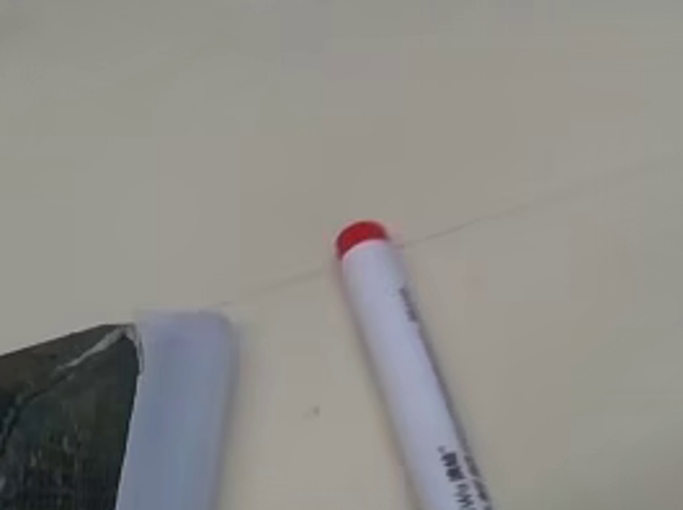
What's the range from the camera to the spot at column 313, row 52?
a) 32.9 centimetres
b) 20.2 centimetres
a)
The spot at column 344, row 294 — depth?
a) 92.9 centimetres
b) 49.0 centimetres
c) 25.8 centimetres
c)
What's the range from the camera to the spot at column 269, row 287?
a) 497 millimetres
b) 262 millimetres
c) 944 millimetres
b)
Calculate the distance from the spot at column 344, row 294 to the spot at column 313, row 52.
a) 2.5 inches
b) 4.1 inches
b)
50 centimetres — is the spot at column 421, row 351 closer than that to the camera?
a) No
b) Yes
b)
